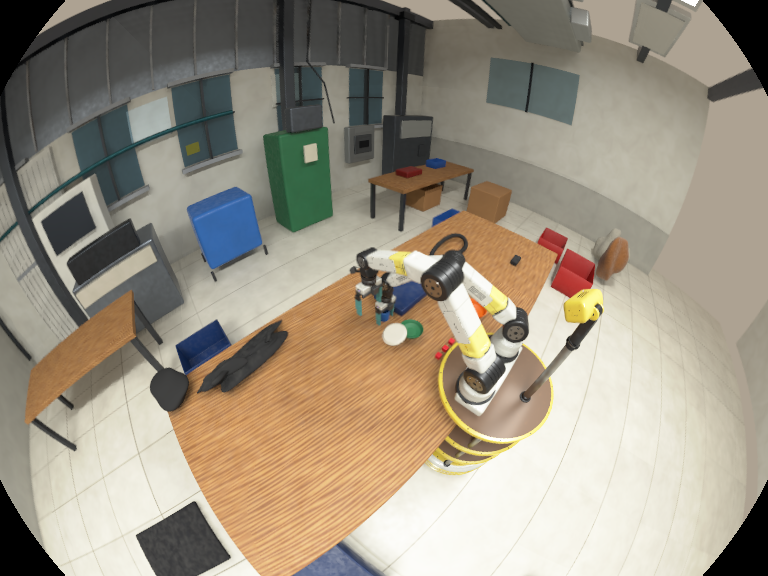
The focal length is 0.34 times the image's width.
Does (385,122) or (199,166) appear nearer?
(199,166)

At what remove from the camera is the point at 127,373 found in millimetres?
1685

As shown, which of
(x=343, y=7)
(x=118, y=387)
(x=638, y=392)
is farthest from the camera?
(x=343, y=7)

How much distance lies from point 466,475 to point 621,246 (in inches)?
140.24

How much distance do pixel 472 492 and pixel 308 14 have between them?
6.157 meters

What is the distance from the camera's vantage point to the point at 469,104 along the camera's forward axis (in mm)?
4575

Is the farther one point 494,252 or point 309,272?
point 309,272

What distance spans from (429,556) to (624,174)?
19.873 ft

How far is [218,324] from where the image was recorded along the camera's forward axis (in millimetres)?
2082

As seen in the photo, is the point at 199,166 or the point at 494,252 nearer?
the point at 494,252

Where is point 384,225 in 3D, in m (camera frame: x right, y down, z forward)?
(0.008, -0.969, 3.932)

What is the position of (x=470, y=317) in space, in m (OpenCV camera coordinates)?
(0.263, 0.090, 0.755)

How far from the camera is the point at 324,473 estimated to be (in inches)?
31.78

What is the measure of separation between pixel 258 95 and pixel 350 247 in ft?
9.358

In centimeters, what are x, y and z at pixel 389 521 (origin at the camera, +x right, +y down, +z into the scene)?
(3.5, 147.9, 116.8)

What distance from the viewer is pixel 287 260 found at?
318.8 cm

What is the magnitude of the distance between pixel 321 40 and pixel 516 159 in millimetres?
4484

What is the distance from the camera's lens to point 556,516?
1.033 metres

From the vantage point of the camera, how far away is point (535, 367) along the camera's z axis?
1.074 meters

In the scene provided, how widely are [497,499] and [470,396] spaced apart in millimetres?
1184

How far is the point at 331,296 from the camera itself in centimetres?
155.8

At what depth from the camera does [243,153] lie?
323.0 cm

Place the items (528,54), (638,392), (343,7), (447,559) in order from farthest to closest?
(528,54)
(343,7)
(638,392)
(447,559)
